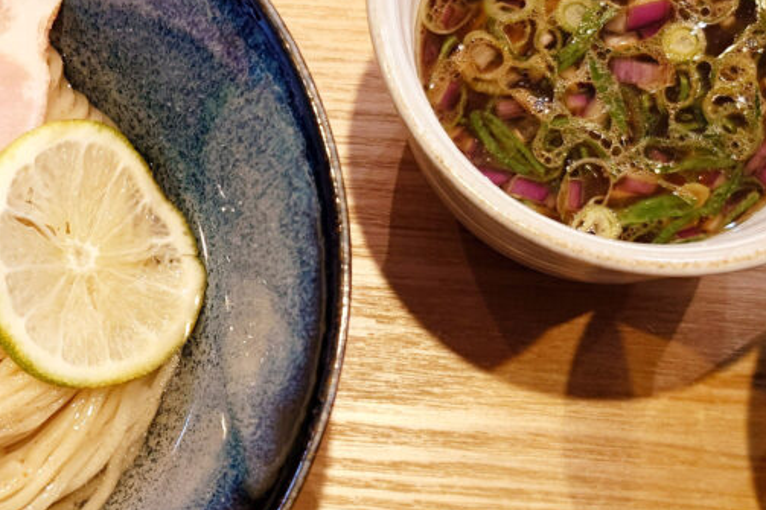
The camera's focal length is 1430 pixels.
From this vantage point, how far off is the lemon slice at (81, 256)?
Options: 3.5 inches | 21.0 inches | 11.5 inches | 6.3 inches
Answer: 11.5 inches
